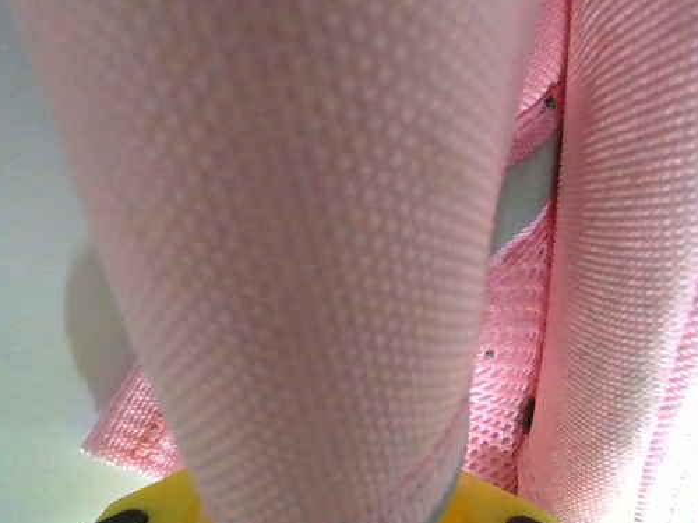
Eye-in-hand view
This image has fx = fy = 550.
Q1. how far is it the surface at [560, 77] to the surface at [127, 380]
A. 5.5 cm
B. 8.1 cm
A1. B

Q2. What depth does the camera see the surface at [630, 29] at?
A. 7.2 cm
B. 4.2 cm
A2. A

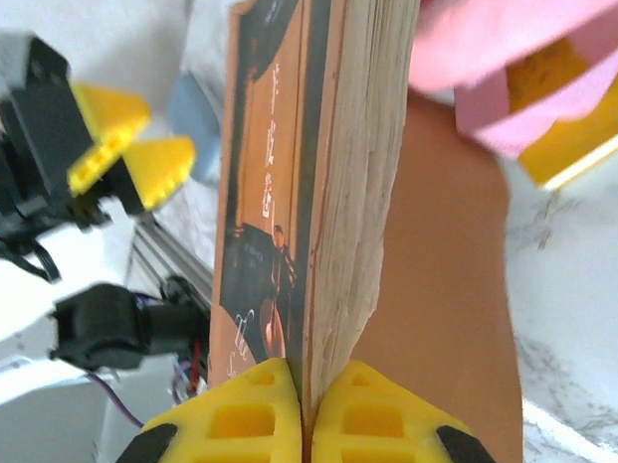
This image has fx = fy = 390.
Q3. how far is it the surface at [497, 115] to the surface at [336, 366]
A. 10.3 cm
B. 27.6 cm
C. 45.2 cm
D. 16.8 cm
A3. D

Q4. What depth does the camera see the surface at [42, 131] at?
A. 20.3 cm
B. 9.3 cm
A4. A

